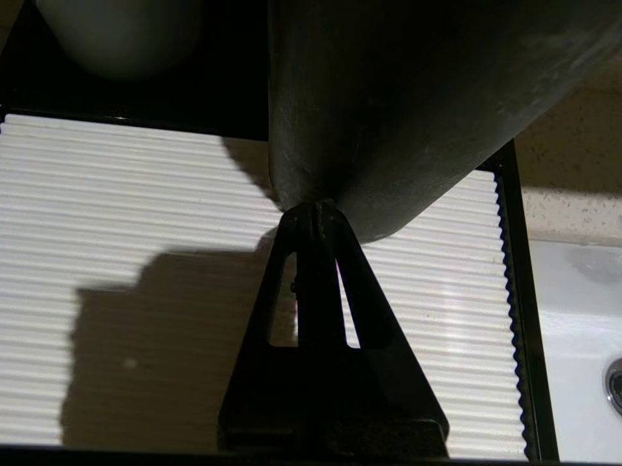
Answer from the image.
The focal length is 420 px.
1. Range to point (133, 34) in mm? Number only.
152
2. Next, the distance between point (282, 176) and point (38, 110). Use mm. Number only.
104
3. I want to know how far point (21, 114) is from the camera. Use mm. Number only.
156
4. Depth reading at point (282, 176) in mm? Number only.
136
5. Determine whether point (554, 131) is positioned farther from the camera than point (251, 265). Yes or no?
Yes.
6. How distant is point (251, 265) from point (133, 34) in mm? Number only.
96
